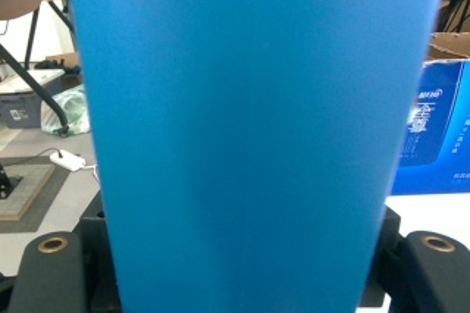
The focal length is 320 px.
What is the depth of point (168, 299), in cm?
6.8
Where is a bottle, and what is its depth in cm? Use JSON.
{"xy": [253, 160], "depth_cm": 5.3}
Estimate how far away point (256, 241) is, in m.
0.061
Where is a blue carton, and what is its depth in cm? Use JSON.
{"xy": [450, 130], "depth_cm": 33.5}
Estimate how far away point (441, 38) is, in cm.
37.3
